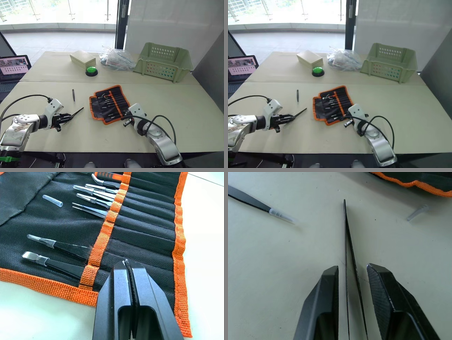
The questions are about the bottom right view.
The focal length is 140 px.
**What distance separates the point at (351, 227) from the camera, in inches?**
4.7 inches

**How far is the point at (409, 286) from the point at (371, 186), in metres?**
0.102 metres

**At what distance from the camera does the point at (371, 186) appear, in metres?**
0.140 metres

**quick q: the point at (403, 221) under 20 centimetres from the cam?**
Yes

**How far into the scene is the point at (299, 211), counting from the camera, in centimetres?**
12.2 centimetres

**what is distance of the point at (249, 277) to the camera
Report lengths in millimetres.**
99 millimetres

